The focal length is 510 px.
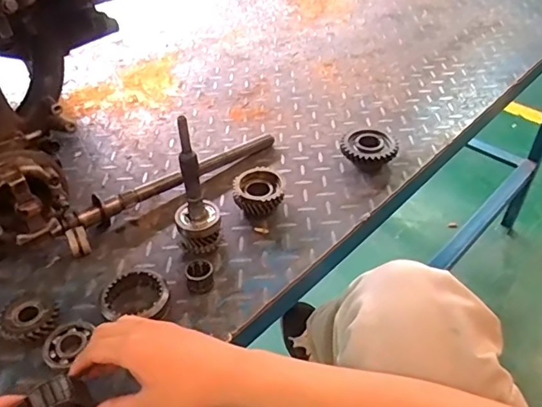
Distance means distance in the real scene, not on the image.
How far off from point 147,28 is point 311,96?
0.42 m

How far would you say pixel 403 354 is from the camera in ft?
1.41

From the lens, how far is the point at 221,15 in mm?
1091

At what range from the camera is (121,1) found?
112.8 centimetres

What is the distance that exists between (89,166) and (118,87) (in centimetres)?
22.5

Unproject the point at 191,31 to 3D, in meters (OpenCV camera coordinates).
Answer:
(-0.164, -0.355, 1.043)

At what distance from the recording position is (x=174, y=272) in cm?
57.8

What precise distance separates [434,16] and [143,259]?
81.5cm

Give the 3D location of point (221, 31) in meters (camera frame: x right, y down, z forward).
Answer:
(-0.101, -0.354, 1.042)

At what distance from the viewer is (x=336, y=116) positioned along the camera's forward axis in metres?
0.81

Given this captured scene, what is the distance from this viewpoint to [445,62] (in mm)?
925

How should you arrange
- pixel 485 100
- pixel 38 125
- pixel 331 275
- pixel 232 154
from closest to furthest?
pixel 38 125 → pixel 232 154 → pixel 485 100 → pixel 331 275

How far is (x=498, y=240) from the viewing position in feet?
4.83

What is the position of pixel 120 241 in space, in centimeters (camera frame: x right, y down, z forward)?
(-18.1, 4.5, 61.0)

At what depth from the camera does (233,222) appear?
0.64m

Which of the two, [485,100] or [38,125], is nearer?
[38,125]

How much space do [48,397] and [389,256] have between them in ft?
3.83

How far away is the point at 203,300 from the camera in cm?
54.6

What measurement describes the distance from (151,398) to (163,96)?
0.58 meters

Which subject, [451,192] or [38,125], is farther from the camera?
[451,192]

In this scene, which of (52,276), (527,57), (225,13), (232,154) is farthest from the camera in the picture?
(225,13)

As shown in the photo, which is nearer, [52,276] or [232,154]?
[52,276]

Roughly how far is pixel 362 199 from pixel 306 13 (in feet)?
1.97
